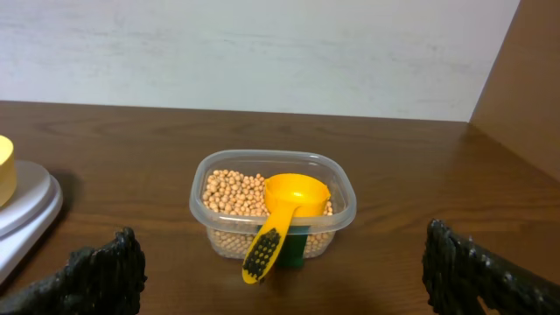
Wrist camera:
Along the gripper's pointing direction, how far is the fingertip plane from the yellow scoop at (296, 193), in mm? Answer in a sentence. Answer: The axial distance from the jaws to the yellow scoop at (296, 193) is 186 mm.
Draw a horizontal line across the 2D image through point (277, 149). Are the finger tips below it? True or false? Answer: True.
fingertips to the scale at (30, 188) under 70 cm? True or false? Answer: true
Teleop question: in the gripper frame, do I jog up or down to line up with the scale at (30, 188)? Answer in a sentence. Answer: In the gripper frame, pointing straight at the scale at (30, 188) requires the gripper to move down.
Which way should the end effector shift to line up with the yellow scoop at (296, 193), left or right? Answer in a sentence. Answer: With the gripper as reference, the yellow scoop at (296, 193) sits to the right.
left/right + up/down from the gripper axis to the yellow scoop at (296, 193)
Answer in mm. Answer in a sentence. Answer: In the gripper's own frame, pointing the fingers straight at the yellow scoop at (296, 193) calls for a shift of 19 mm to the right and 91 mm down.
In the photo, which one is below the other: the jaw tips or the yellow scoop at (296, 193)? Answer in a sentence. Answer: The jaw tips appear below the yellow scoop at (296, 193) in the photo.
